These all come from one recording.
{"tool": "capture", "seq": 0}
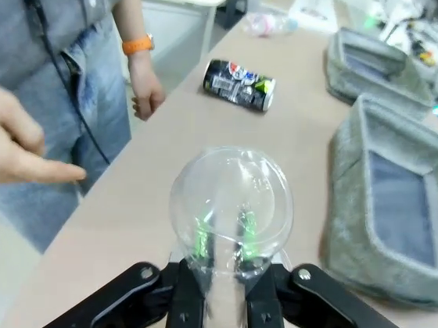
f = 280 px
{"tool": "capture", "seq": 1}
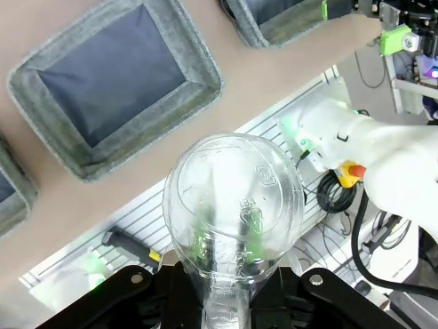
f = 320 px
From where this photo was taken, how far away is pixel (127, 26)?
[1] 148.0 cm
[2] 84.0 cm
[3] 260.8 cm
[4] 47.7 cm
4
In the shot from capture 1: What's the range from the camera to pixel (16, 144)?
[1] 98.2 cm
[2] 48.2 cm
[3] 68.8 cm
2
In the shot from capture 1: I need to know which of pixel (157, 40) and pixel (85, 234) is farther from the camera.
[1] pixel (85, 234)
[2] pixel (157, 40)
1
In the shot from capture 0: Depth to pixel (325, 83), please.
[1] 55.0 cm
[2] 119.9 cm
1
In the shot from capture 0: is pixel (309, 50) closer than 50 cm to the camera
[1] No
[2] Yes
1
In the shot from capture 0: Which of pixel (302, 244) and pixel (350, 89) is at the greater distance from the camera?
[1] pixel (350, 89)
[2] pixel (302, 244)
1
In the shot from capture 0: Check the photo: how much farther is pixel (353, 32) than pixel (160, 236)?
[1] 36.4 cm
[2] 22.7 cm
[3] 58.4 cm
1
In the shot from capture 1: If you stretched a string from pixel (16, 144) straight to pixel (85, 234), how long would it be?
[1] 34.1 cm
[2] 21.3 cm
1
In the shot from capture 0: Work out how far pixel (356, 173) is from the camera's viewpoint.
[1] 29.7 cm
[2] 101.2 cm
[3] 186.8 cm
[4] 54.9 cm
1
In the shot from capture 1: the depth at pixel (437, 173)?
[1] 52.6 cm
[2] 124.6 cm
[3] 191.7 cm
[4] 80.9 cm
1
